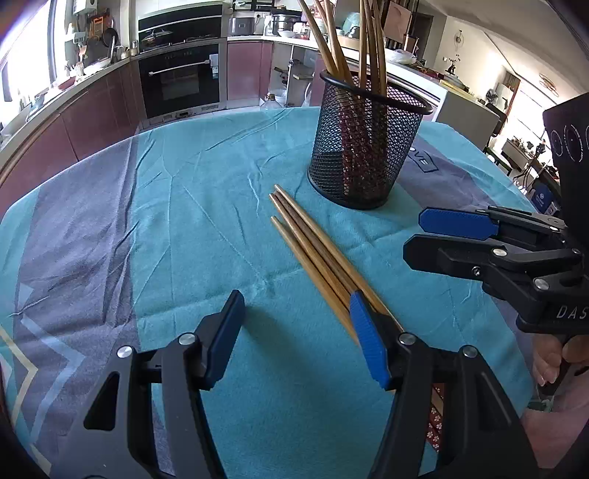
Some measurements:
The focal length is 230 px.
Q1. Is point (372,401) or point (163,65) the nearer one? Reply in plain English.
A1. Point (372,401) is nearer.

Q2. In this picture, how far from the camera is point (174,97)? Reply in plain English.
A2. 1599 mm, roughly.

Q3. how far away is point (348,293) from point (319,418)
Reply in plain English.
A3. Somewhere around 76 mm.

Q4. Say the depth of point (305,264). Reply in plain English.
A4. I'd say 143 mm.

